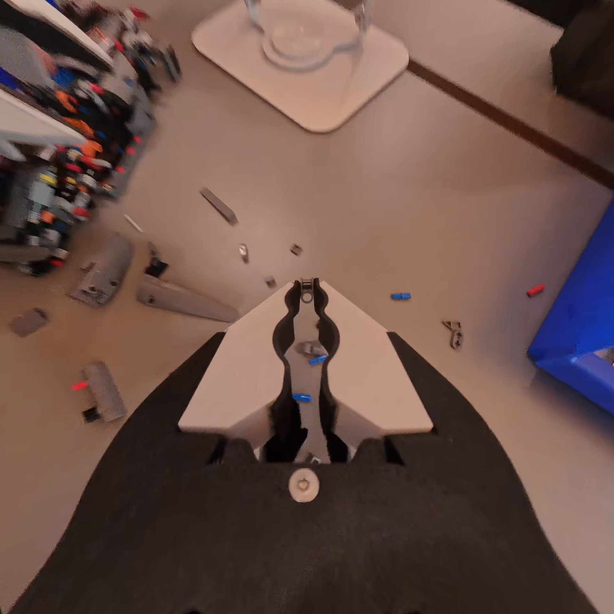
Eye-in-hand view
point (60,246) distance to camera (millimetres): 241
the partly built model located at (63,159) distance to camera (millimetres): 225
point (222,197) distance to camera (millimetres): 257
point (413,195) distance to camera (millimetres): 255
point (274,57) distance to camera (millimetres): 294
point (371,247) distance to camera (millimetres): 241
